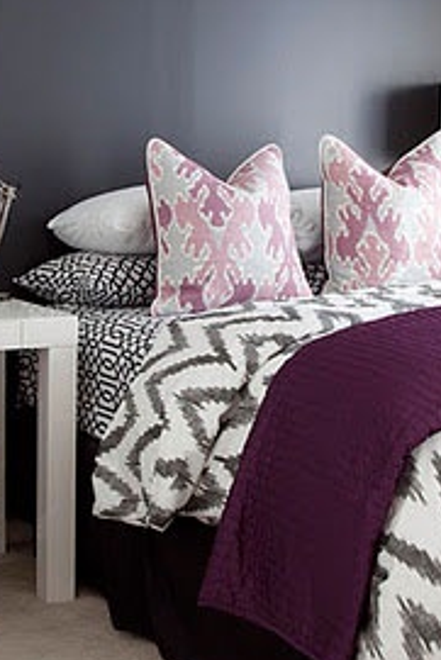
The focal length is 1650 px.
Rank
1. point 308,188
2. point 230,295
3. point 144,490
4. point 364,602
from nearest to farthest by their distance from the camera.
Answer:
point 364,602, point 144,490, point 230,295, point 308,188

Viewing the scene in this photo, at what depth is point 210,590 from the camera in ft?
9.99

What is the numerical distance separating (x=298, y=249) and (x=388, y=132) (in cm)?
83

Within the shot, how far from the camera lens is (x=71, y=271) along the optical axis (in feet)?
14.0

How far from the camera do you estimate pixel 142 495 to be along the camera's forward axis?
11.0ft

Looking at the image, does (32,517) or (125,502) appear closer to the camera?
(125,502)

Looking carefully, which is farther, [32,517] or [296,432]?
[32,517]

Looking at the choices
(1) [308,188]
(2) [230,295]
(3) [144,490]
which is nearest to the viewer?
(3) [144,490]

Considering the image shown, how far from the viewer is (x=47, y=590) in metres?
3.88

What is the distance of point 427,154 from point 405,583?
2097 millimetres

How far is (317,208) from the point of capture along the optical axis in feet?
14.6

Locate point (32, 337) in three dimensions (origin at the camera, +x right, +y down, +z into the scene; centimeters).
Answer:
(-43, 2, 376)

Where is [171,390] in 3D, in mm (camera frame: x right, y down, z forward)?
(-96, 120, 3270)

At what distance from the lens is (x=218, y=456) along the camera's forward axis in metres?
3.18

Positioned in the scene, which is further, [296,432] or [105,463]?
[105,463]

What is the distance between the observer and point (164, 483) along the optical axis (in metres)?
3.23

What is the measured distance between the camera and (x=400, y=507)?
8.76 ft

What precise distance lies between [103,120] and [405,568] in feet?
7.49

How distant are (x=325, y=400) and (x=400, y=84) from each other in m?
2.38

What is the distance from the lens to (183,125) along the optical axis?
473 cm

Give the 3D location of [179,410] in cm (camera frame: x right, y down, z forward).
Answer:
(-8, 16, 323)

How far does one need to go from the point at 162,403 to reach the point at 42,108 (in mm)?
1509

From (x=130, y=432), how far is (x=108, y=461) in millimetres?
105
